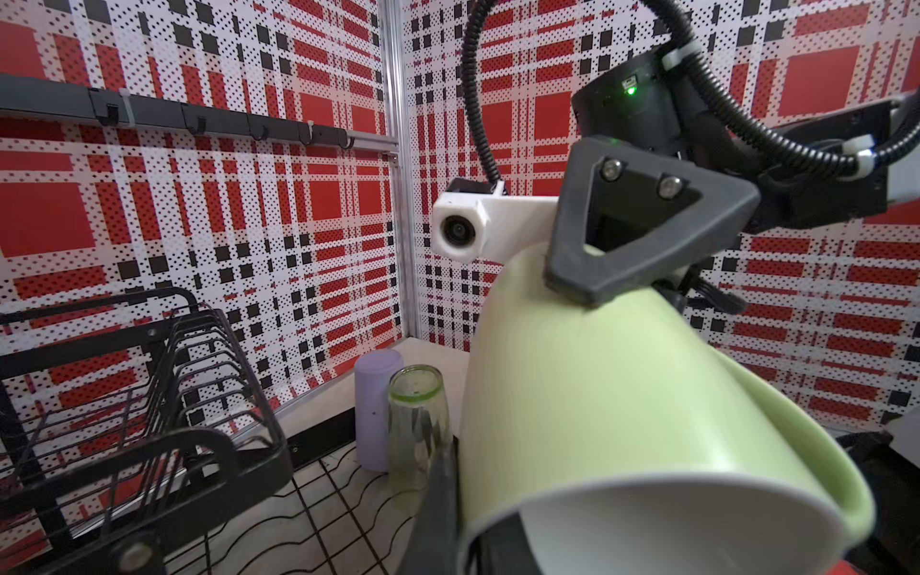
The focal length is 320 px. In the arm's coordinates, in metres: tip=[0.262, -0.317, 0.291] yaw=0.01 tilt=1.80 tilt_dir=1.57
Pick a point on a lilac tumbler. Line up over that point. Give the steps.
Lilac tumbler: at (373, 398)
Where the gripper would land: (465, 467)
Gap right in the image ~ -0.116 m
Gap up in the image ~ 0.282 m
Image right, in the arm's axes = (cos(yaw), sin(yaw)) = (cos(0.01), sin(0.01)) = (1.000, 0.010)
Image up, in the arm's axes = (-sin(yaw), cos(yaw)) = (-0.010, 1.000)
Move = gap right * image right + gap up * image up = -0.116 * (1.000, 0.010) + 0.282 * (-0.010, 1.000) = (-0.119, 0.281) m
New position = tip + move = (0.262, -0.317) + (-0.119, 0.281) = (0.143, -0.036) m
Distance to move = sqrt((-0.119)**2 + 0.281**2) = 0.305 m
Lined up before the move (within 0.02 m)? 0.305 >= 0.02, so no
